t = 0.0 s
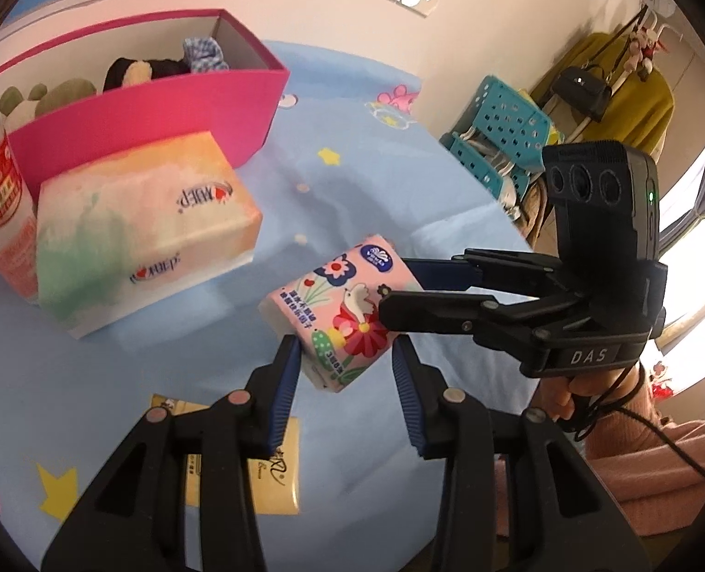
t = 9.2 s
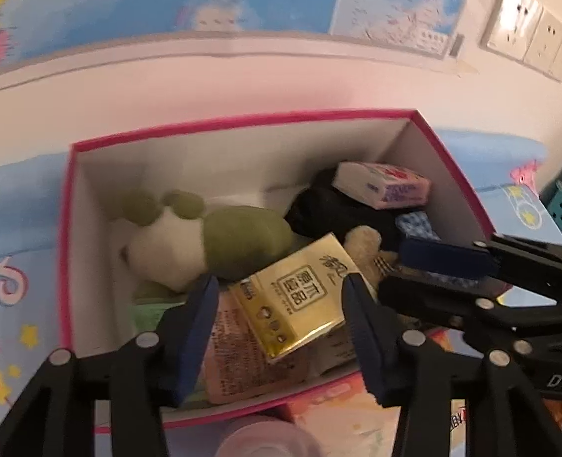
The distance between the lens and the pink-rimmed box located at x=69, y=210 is 5.9 inches.
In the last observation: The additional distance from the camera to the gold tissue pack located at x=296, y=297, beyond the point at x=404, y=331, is 3.6 inches.
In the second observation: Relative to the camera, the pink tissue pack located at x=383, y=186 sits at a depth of 8.4 inches.
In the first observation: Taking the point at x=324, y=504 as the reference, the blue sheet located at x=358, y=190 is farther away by 5.3 inches.
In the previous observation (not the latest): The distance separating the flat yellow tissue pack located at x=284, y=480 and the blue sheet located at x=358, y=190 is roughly 9.4 inches.
